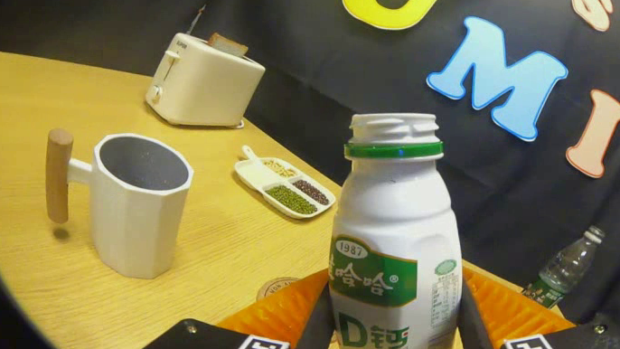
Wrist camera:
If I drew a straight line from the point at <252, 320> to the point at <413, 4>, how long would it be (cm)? about 84.5 centimeters
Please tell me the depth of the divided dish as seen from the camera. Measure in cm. about 43.2 centimeters
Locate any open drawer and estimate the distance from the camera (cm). can't see any open drawer
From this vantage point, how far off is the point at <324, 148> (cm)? about 78.5 centimeters
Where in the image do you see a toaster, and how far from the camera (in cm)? <202, 80>, 47.0 centimeters
